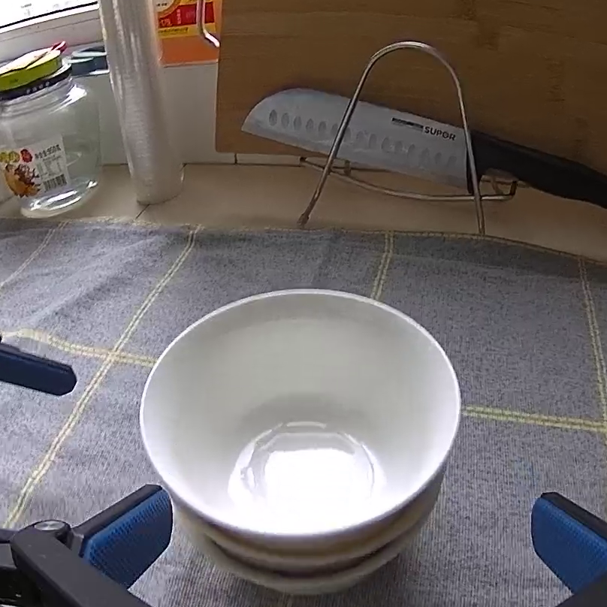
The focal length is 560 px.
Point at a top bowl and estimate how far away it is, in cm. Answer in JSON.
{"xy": [297, 420], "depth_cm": 23.6}
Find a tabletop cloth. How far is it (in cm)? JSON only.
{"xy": [523, 315], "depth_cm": 35.5}
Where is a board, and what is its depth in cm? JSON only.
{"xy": [451, 10], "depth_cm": 33.9}
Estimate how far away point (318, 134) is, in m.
0.395
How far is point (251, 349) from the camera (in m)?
0.226
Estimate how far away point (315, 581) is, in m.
0.177
